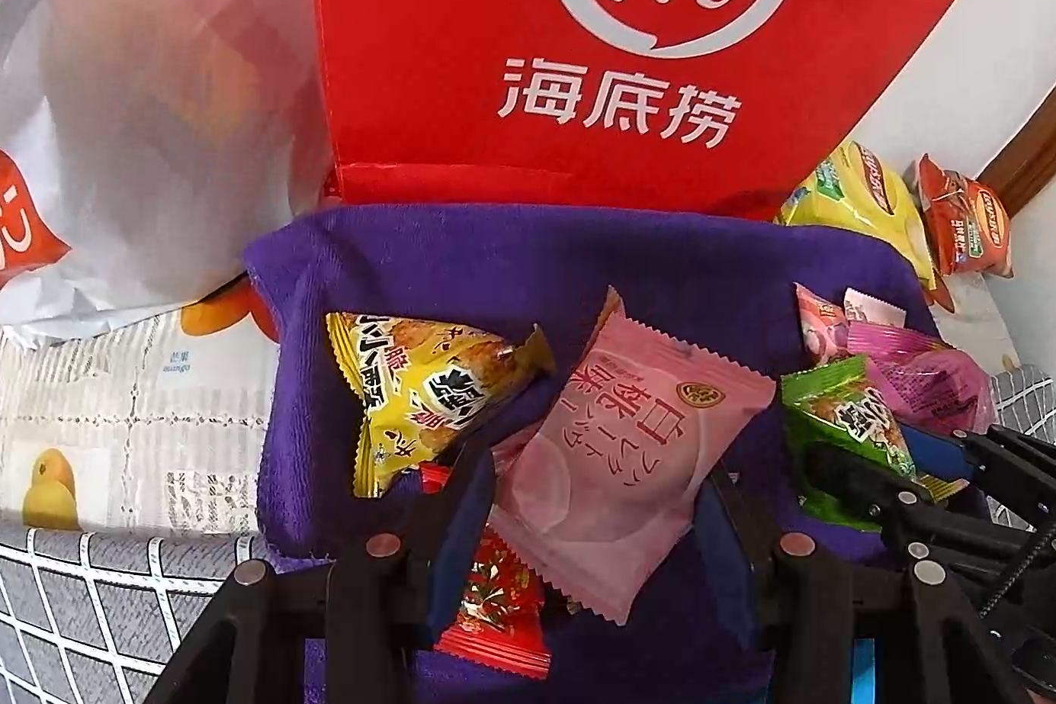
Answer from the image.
How far off is the white logo from whoever took this picture?
A. 0.186 metres B. 0.131 metres
Answer: B
the pink peach snack packet at (594, 503) broader than 0.02 metres
A. Yes B. No
Answer: A
From this vantage point, how far off is the purple cloth?
A. 0.195 metres B. 0.116 metres C. 0.069 metres
Answer: A
